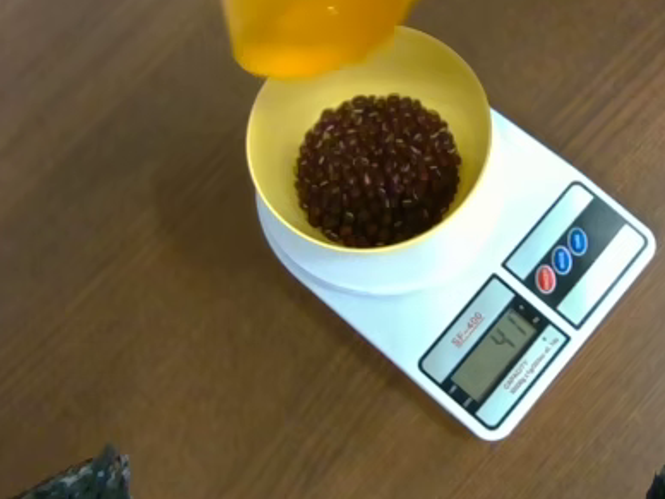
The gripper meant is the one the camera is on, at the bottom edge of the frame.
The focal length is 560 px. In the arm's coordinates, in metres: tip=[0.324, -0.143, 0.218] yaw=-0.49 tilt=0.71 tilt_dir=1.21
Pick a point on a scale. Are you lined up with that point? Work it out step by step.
Scale: at (480, 306)
Where the gripper would land if it went straight down: (435, 454)
Gap right in the picture ≈ 0.027 m
Gap up in the picture ≈ 0.081 m
Picture right, in the arm's axes = (cos(yaw), sin(yaw)) = (cos(-0.49), sin(-0.49)) = (0.882, -0.471)
Picture up, in the arm's axes = (-sin(yaw), cos(yaw)) = (0.471, 0.882)
Move = gap right · picture right + gap up · picture up = 0.027 · (0.882, -0.471) + 0.081 · (0.471, 0.882) = (0.062, 0.059) m
Goal = tip + move = (0.324, -0.143) + (0.062, 0.059) = (0.386, -0.084) m
Length of the move = √(0.062² + 0.059²) = 0.086 m
Lined up (within 0.02 m)? 0.086 ≥ 0.02, so no
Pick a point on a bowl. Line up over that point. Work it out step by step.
Bowl: at (415, 67)
Where the gripper would land if it went straight down: (435, 454)
Gap right in the picture ≈ -0.007 m
Gap up in the picture ≈ 0.199 m
Picture right, in the arm's axes = (cos(yaw), sin(yaw)) = (cos(-0.49), sin(-0.49)) = (0.882, -0.471)
Picture up, in the arm's axes = (-sin(yaw), cos(yaw)) = (0.471, 0.882)
Move = gap right · picture right + gap up · picture up = -0.007 · (0.882, -0.471) + 0.199 · (0.471, 0.882) = (0.088, 0.179) m
Goal = tip + move = (0.324, -0.143) + (0.088, 0.179) = (0.412, 0.036) m
Length of the move = √(0.088² + 0.179²) = 0.199 m
Already lined up (within 0.02 m)? 0.199 ≥ 0.02, so no
